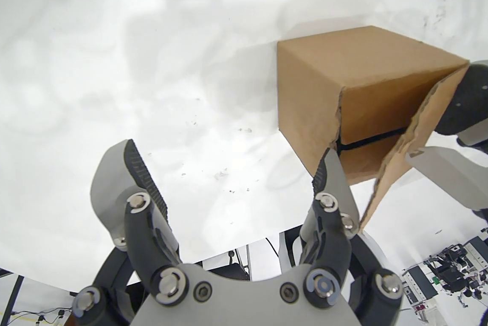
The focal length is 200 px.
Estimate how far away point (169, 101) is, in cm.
15.9
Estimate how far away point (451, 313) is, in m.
3.953
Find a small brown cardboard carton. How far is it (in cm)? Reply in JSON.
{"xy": [366, 92], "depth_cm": 9.7}
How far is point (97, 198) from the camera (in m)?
0.075
